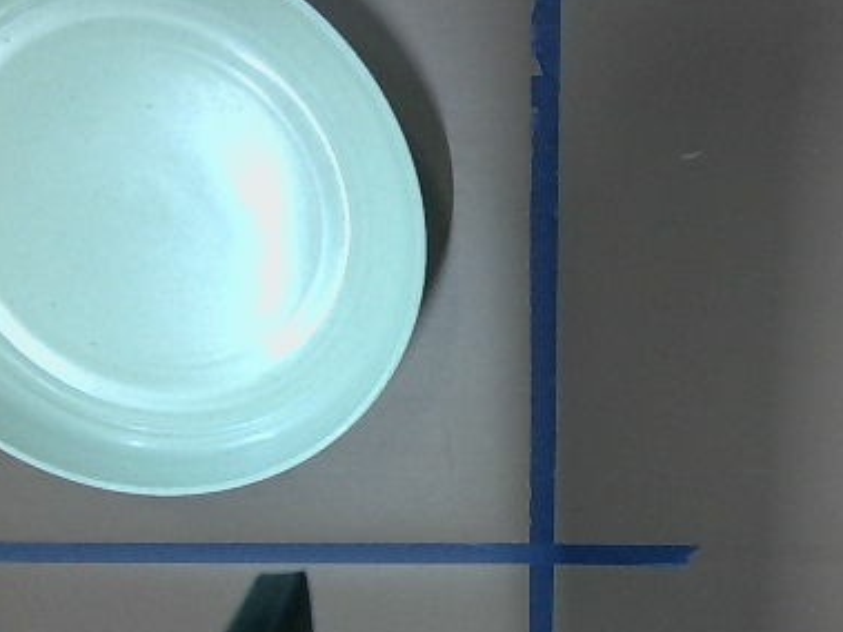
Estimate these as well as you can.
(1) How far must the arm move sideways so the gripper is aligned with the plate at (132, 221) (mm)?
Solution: Best guess: 161 mm to the left.
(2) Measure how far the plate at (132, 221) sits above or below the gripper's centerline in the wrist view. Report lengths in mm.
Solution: Should be 37 mm up.
